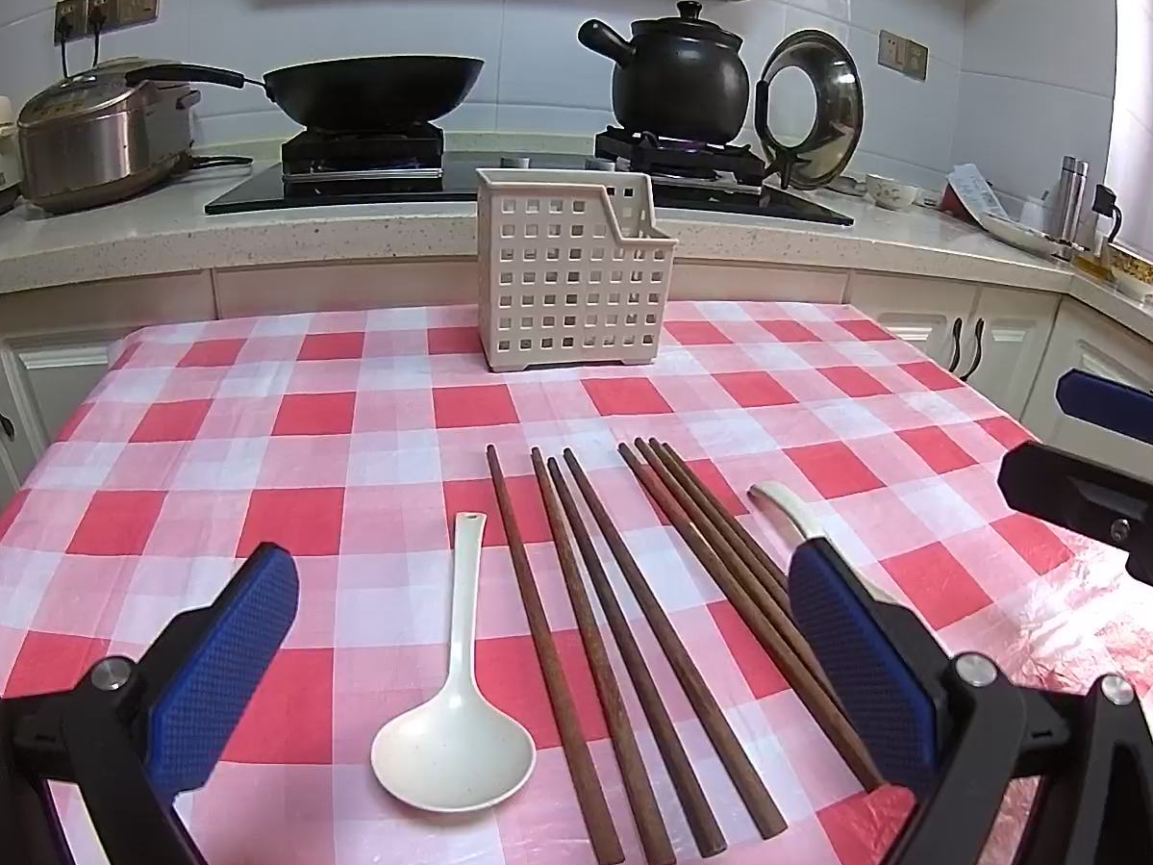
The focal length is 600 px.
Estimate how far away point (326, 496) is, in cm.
31.5
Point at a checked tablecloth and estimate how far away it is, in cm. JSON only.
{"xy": [238, 421], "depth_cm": 37.4}
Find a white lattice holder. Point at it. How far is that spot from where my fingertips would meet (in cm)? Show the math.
Where the fingertips would meet: at (543, 536), depth ≈ 13.1 cm
White lattice holder: at (569, 272), depth ≈ 43.9 cm
Ahead = object depth − fingertip depth = 43.9 − 13.1 = 30.8 cm
Right of the fingertips ≈ 1.9 cm
Down from the fingertips ≈ -11.6 cm
Straight-line distance = √(ahead² + right² + down²) = √(30.8² + 1.9² + (-11.6)²) = 33.0 cm
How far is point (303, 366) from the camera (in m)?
0.454
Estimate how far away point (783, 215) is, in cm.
67.4
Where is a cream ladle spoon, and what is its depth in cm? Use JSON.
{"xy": [455, 710], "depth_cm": 19.8}
